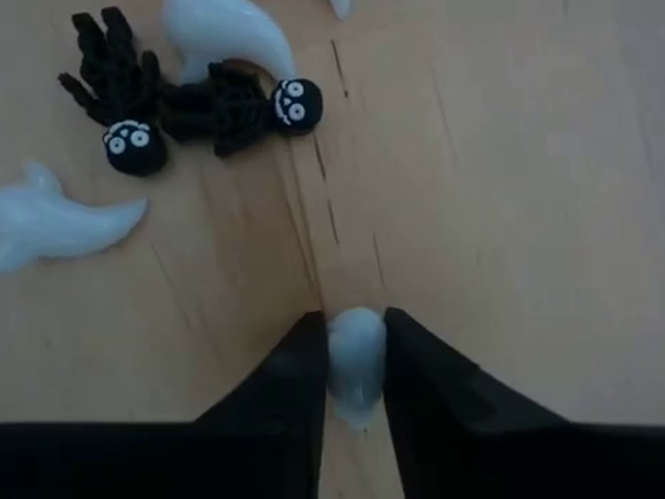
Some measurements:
The small white ghost at (355,352) is at a depth of 3.7 inches.
The camera is separated from pixel (439,187) by 4.1 inches.
The direct distance between the small white ghost at (355,352) and pixel (28,124) works out to 3.3 inches.
Measured from the camera, pixel (554,24) is 4.2 inches away.
